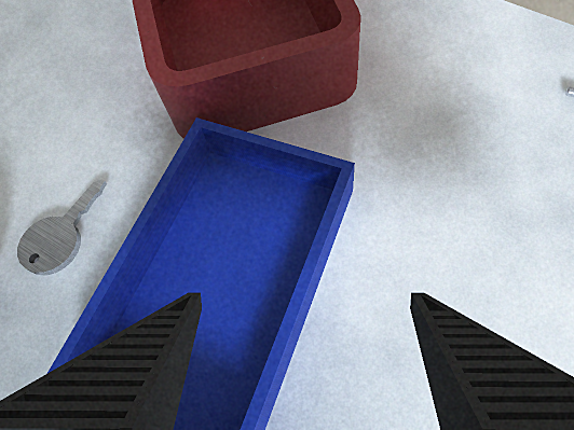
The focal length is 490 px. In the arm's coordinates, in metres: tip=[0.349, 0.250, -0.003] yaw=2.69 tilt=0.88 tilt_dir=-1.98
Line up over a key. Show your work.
Key: at (56, 236)
Where the gripper would land, going straight down: (311, 328)
Gap right in the image ≈ -0.101 m
Gap up in the image ≈ 0.036 m
Image right, in the arm's axes = (cos(yaw), sin(yaw)) = (cos(2.69), sin(2.69)) = (-0.900, 0.436)
Image up, in the arm's axes = (-sin(yaw), cos(yaw)) = (-0.436, -0.900)
Move = gap right × image right + gap up × image up = -0.101 × (-0.900, 0.436) + 0.036 × (-0.436, -0.900) = (0.075, -0.076) m
Goal = tip + move = (0.349, 0.250) + (0.075, -0.076) = (0.424, 0.174) m
Distance to move = √(0.075² + (-0.076)²) = 0.107 m
Lined up already (within 0.02 m)? 0.107 ≥ 0.02, so no
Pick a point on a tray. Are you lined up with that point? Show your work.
Tray: at (240, 261)
Where the gripper would land, going straight down: (311, 328)
Gap right in the image ≈ -0.027 m
Gap up in the image ≈ 0.024 m
Image right, in the arm's axes = (cos(yaw), sin(yaw)) = (cos(2.69), sin(2.69)) = (-0.900, 0.436)
Image up, in the arm's axes = (-sin(yaw), cos(yaw)) = (-0.436, -0.900)
Move = gap right × image right + gap up × image up = -0.027 × (-0.900, 0.436) + 0.024 × (-0.436, -0.900) = (0.014, -0.033) m
Goal = tip + move = (0.349, 0.250) + (0.014, -0.033) = (0.363, 0.217) m
Distance to move = √(0.014² + (-0.033)²) = 0.036 m
Lined up (within 0.02 m)? 0.036 ≥ 0.02, so no
